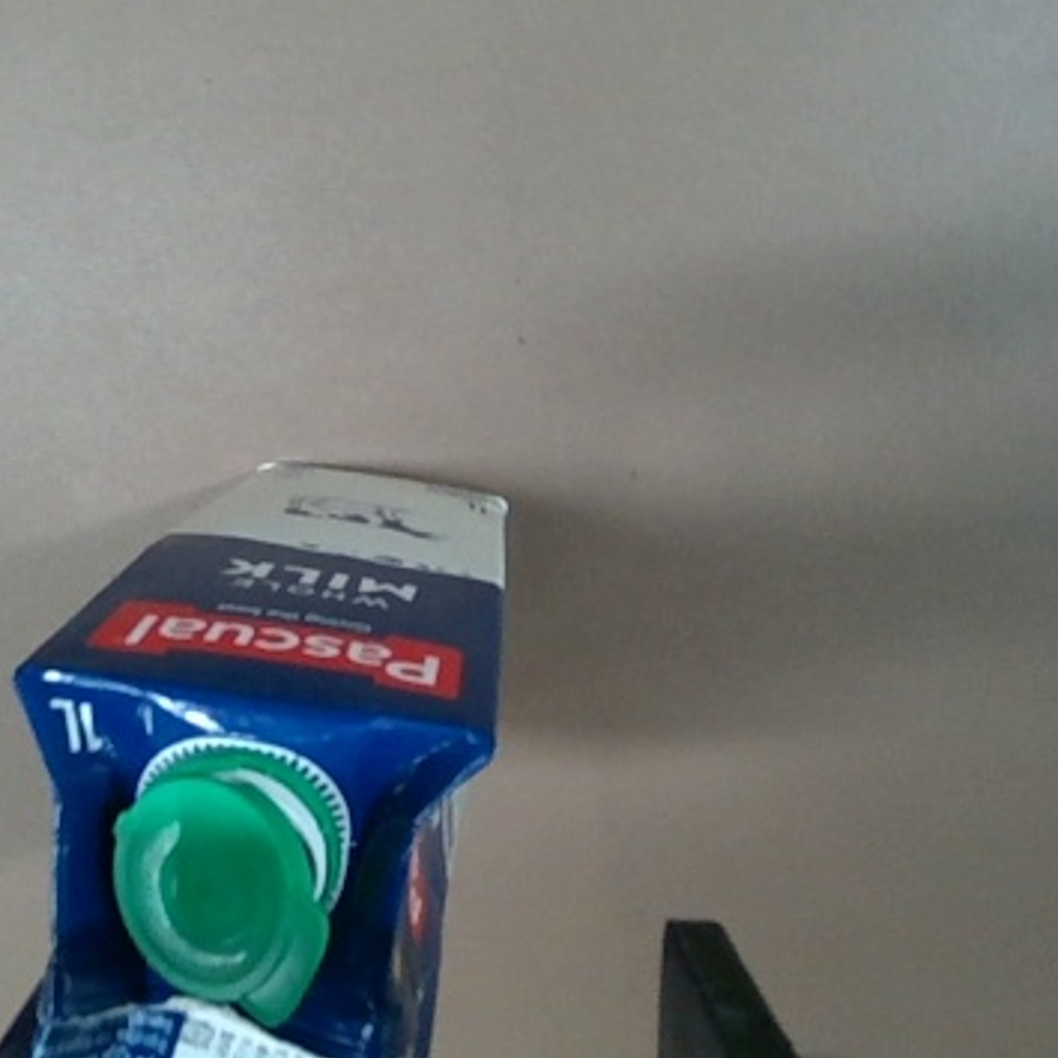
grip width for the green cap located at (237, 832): 3.0 cm
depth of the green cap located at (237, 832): 15.0 cm
